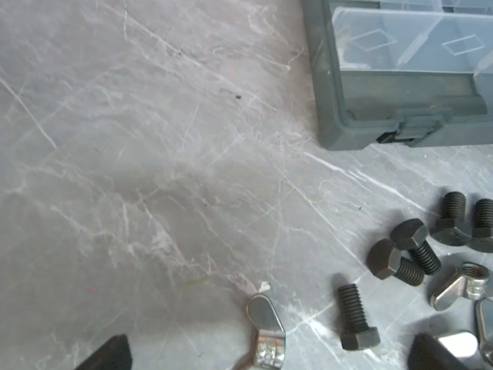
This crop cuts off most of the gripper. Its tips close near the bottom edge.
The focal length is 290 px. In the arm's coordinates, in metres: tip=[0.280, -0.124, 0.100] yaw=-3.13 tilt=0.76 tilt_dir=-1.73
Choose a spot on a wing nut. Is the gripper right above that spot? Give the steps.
Wing nut: pixel (261, 346)
Where the gripper would land: (245, 318)
Error right in the picture: about 0.009 m
Error up in the picture: about -0.012 m
Picture right, in the arm's axes = (cos(yaw), sin(yaw)) = (cos(-3.13), sin(-3.13)) = (-1.000, -0.012)
Picture up, in the arm's axes = (-sin(yaw), cos(yaw)) = (0.012, -1.000)
Move = error right * picture right + error up * picture up = 0.009 * (-1.000, -0.012) + (-0.012) * (0.012, -1.000) = (-0.009, 0.012) m
Goal = tip + move = (0.280, -0.124) + (-0.009, 0.012) = (0.271, -0.112) m
Length of the move = sqrt((-0.009)^2 + 0.012^2) = 0.015 m
Lined up (within 0.02 m)? 0.015 < 0.02, so yes
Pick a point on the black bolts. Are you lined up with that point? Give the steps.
Black bolts: pixel (356, 319)
Where the gripper would land: (245, 318)
Error right in the picture: about 0.065 m
Error up in the picture: about 0.000 m
Picture right, in the arm's axes = (cos(yaw), sin(yaw)) = (cos(-3.13), sin(-3.13)) = (-1.000, -0.012)
Picture up, in the arm's axes = (-sin(yaw), cos(yaw)) = (0.012, -1.000)
Move = error right * picture right + error up * picture up = 0.065 * (-1.000, -0.012) + 0.000 * (0.012, -1.000) = (-0.065, -0.001) m
Goal = tip + move = (0.280, -0.124) + (-0.065, -0.001) = (0.215, -0.125) m
Length of the move = sqrt((-0.065)^2 + (-0.001)^2) = 0.065 m
Lined up (within 0.02 m)? 0.065 >= 0.02, so no
